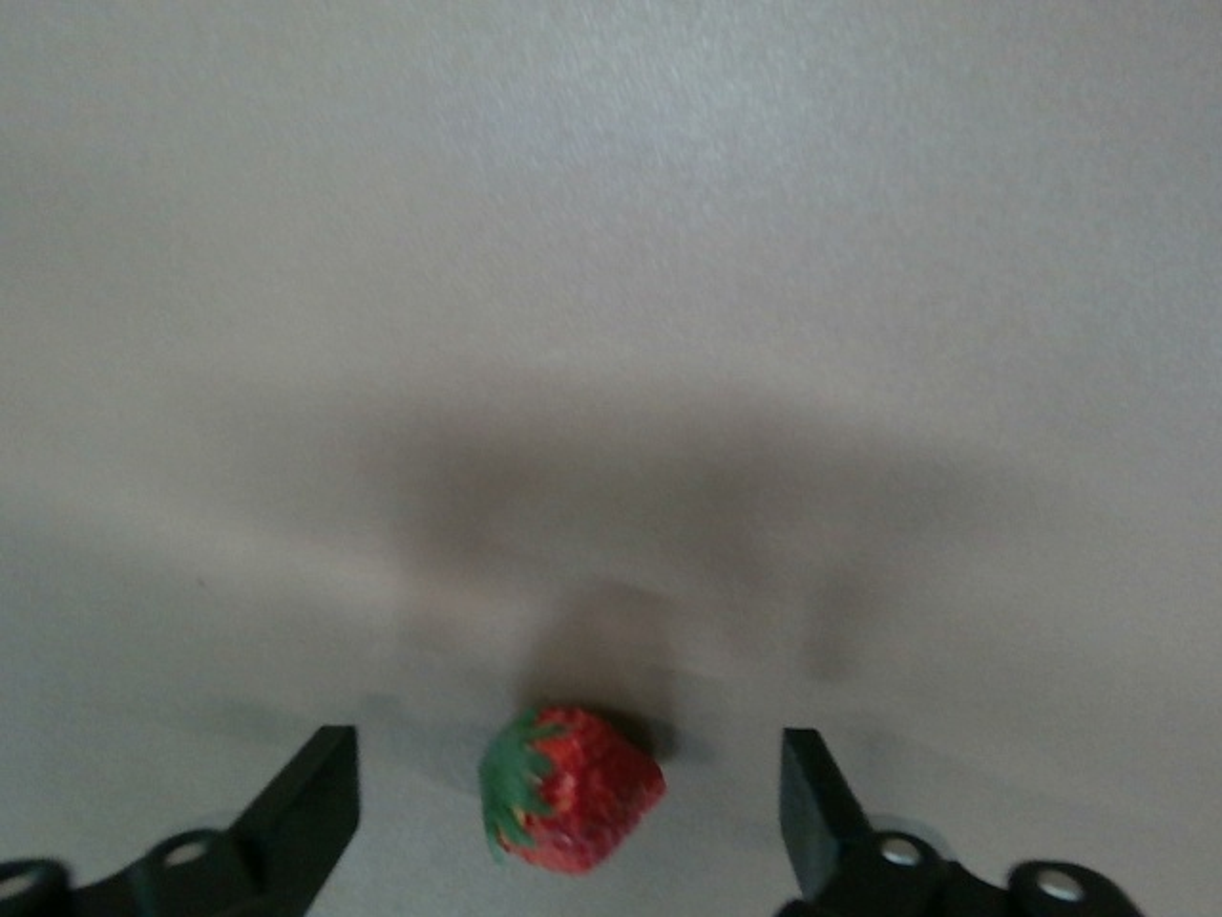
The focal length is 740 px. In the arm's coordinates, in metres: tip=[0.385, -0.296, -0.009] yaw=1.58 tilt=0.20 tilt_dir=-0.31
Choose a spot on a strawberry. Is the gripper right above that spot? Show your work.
Strawberry: pixel (566, 784)
Spot straight below the gripper: (570, 746)
Gap right in the picture ≈ 0.002 m
Gap up in the picture ≈ 0.008 m (as if seen from straight overhead; perspective puts the point's pixel below the landing spot)
Picture right, in the arm's axes = (cos(yaw), sin(yaw)) = (cos(1.58), sin(1.58)) = (-0.009, 1.000)
Picture up, in the arm's axes = (-sin(yaw), cos(yaw)) = (-1.000, -0.009)
Move = gap right × picture right + gap up × picture up = 0.002 × (-0.009, 1.000) + 0.008 × (-1.000, -0.009) = (-0.008, 0.002) m
Target = tip + move = (0.385, -0.296) + (-0.008, 0.002) = (0.377, -0.294) m
Length of the move = √((-0.008)² + 0.002²) = 0.008 m
Lined up (within 0.02 m)? 0.008 < 0.02, so yes
